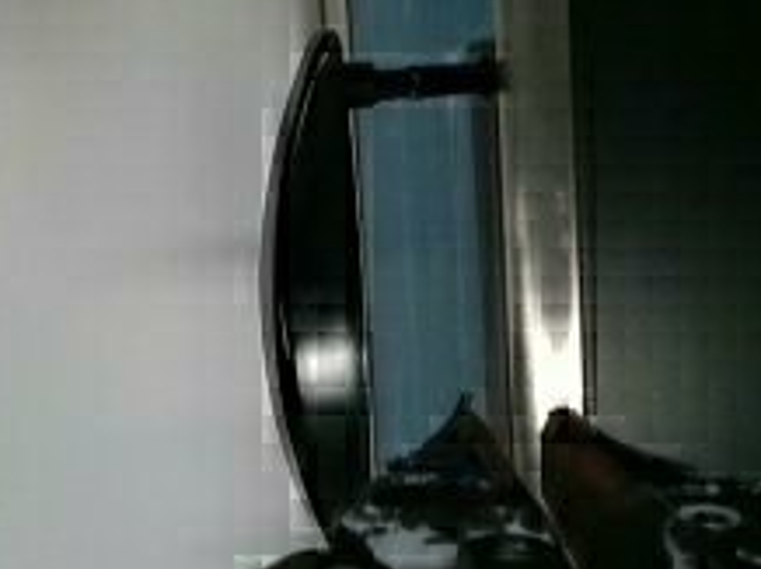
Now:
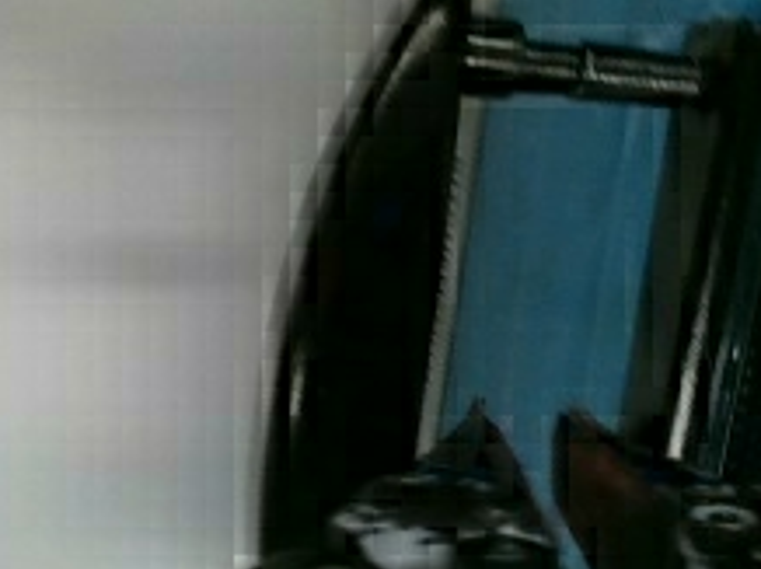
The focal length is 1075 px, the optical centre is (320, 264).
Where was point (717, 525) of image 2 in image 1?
on the gripper
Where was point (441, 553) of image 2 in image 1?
on the gripper
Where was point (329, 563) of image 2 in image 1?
on the gripper
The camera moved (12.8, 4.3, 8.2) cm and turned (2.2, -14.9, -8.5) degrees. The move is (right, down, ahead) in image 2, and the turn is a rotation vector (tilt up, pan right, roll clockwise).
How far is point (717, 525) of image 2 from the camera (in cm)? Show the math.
Same point in image 1: it moves with the camera, so can't triangulate
Depth by eye ≈ 12.3 cm
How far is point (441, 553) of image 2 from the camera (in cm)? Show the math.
Same point in image 1: it moves with the camera, so can't triangulate
Depth by eye ≈ 11.1 cm
